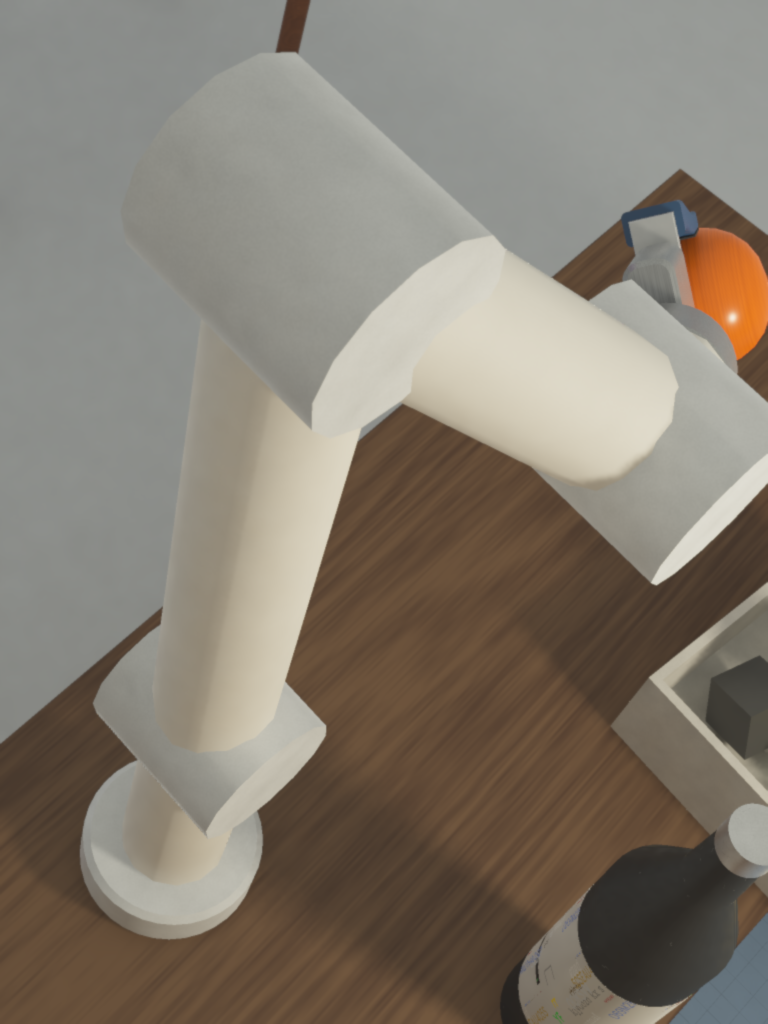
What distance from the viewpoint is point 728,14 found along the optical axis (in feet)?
8.532

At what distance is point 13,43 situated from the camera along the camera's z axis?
2.229 m

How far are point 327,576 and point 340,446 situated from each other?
0.568m

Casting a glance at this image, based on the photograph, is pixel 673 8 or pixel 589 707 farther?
pixel 673 8

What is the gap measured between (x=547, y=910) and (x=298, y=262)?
667 mm

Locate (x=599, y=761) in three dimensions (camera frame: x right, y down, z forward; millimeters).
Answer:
(145, 167, 1105)

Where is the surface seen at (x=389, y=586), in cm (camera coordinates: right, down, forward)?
(0.4, 5.2, 114.2)

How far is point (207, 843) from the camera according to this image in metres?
0.913

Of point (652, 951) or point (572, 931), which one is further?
point (572, 931)

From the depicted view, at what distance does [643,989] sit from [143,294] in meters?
1.383

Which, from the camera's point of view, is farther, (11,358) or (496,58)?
(496,58)

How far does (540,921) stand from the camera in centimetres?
103.6

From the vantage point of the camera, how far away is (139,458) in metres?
1.924

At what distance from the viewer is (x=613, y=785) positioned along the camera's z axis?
1098 mm

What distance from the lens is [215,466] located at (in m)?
0.583

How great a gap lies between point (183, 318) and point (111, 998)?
121.5cm

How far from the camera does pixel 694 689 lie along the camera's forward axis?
45.18 inches
